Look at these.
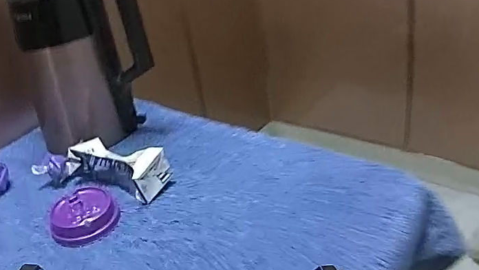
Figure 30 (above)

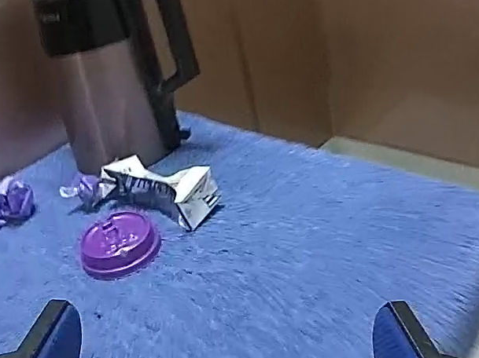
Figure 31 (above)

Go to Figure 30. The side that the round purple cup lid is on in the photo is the left.
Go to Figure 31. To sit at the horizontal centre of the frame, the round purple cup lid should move right.
